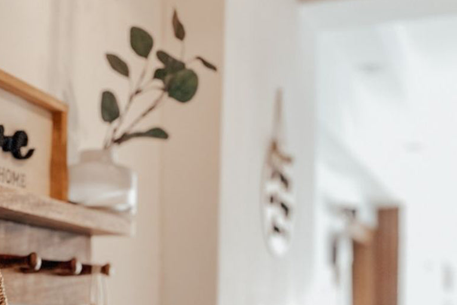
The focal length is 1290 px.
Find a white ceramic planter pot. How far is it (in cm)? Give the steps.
Pixel: (102, 182)
Edge pixels: (70, 166), (135, 199)
Span in the image = sqrt((135 - 70)^2 + (199 - 166)^2) = 73 px
Real span ≈ 12.3 cm
Distance = focal length * real span / span in the image = 1290 * 12.3 / 73 = 217.4 cm
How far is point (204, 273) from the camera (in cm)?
271.0
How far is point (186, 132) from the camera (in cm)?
273.5
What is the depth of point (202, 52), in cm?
273.4
